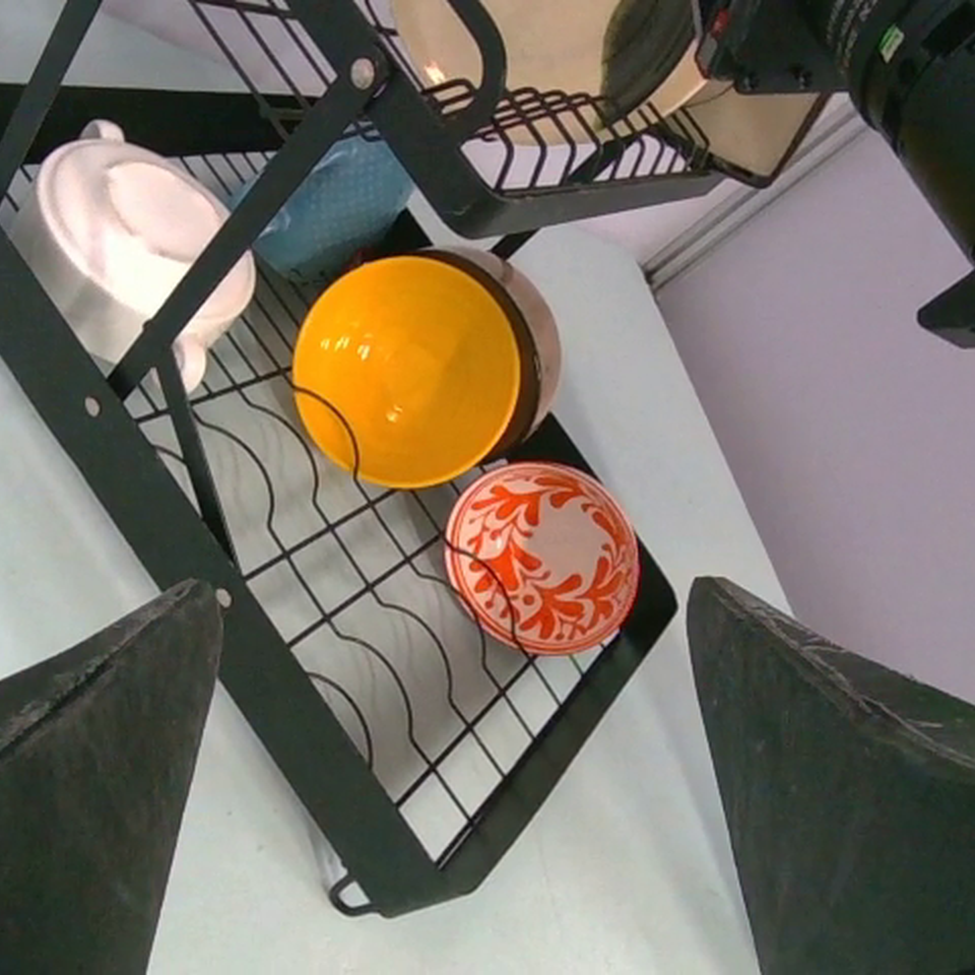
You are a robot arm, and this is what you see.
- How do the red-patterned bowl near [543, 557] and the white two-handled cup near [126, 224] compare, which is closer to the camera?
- The white two-handled cup is the nearer one.
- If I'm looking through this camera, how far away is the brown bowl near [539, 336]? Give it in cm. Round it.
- It's 47 centimeters away.
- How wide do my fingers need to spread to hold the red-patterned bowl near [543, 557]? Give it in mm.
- About 111 millimeters.
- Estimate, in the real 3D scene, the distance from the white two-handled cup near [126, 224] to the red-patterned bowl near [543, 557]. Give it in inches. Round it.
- 11 inches or so.
